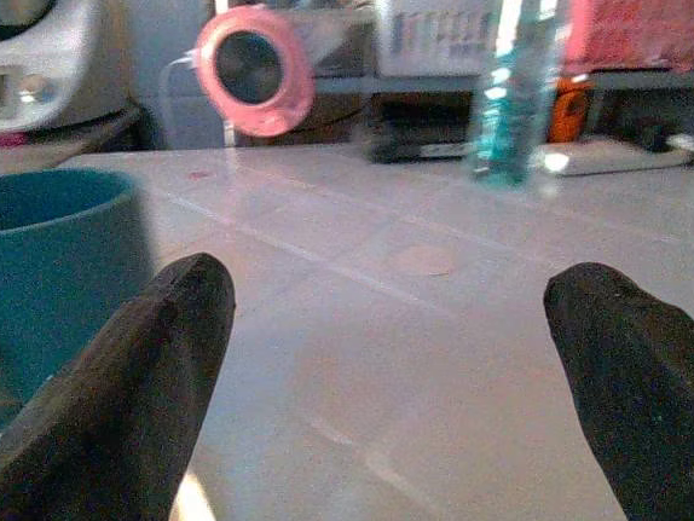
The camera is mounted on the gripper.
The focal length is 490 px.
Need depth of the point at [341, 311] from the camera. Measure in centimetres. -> The camera is 29.0 centimetres from the point at [341, 311].
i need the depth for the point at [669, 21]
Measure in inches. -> I'd estimate 22.7 inches.
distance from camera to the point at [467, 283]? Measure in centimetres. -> Somewhere near 31.8 centimetres.
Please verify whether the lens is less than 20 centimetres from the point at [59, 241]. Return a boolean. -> true
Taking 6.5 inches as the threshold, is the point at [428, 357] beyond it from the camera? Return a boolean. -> true
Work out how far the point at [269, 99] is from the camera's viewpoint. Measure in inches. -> It's roughly 24.1 inches from the lens.
